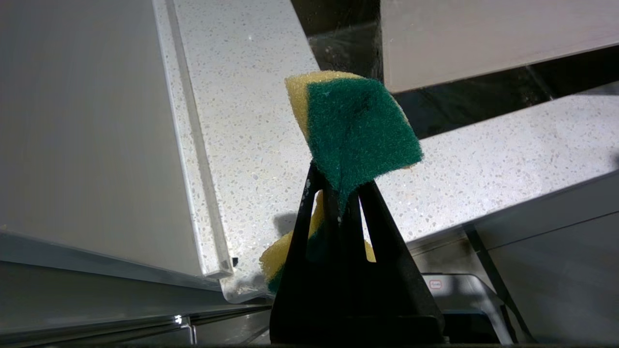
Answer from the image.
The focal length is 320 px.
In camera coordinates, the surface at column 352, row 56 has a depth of 26.4 inches.
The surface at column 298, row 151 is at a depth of 14.3 inches.
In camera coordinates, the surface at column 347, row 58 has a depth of 26.3 inches.
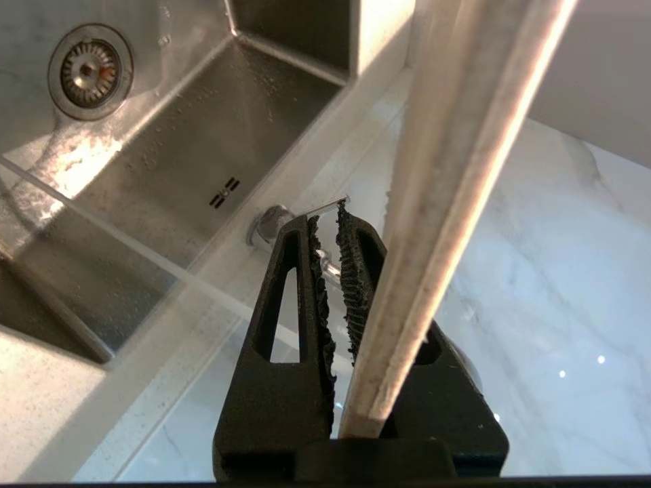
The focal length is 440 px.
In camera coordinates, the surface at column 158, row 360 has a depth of 20.9 inches.
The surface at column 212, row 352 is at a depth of 22.1 inches.
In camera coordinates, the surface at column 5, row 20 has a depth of 15.5 inches.
